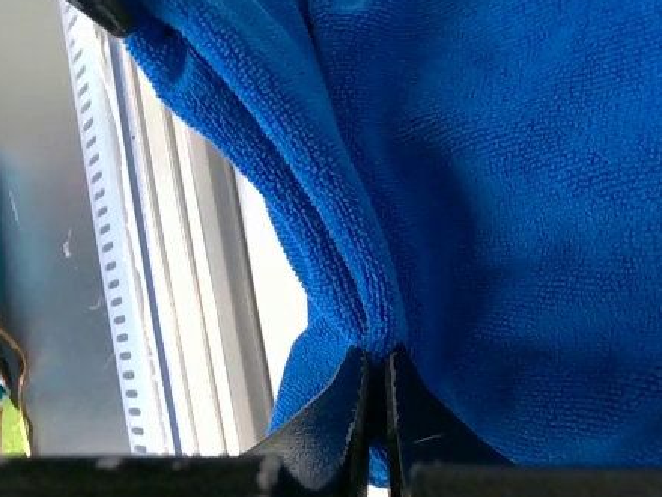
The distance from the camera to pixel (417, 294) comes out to 0.157 metres.
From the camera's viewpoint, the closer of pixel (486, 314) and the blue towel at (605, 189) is the blue towel at (605, 189).
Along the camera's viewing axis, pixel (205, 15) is 0.139 metres out.
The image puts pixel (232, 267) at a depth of 0.297 metres.
